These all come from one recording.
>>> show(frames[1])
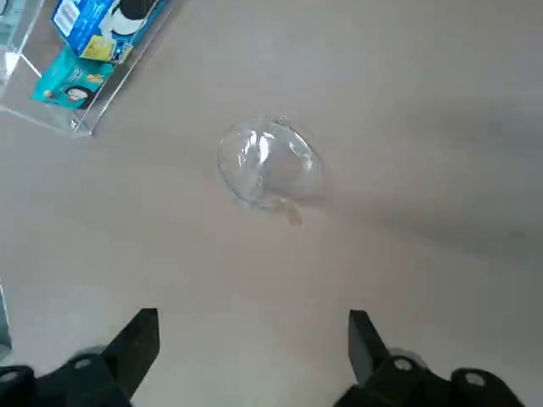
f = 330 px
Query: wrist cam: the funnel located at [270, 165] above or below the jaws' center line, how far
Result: up by 71 millimeters
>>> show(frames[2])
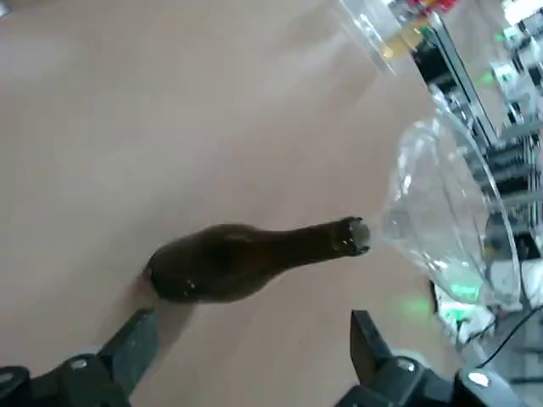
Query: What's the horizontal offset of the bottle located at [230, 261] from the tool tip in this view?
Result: left by 36 millimeters
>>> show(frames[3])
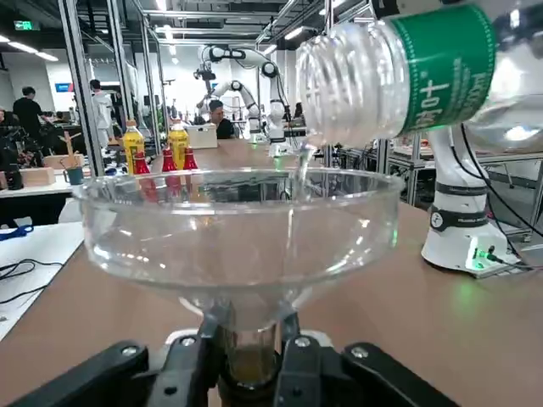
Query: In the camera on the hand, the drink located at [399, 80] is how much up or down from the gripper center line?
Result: up by 114 millimeters
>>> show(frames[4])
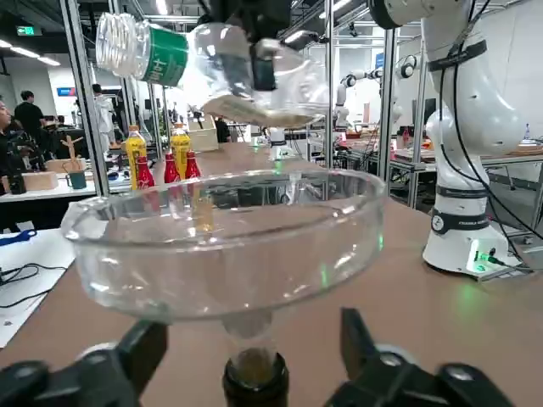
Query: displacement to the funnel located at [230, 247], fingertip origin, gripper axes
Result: left by 2 millimeters, up by 49 millimeters, back by 62 millimeters
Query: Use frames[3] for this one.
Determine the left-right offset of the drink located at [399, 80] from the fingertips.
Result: right by 74 millimeters
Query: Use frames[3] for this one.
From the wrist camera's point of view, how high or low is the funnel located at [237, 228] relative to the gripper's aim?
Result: up by 54 millimeters
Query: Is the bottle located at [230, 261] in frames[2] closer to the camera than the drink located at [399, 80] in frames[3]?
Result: nope
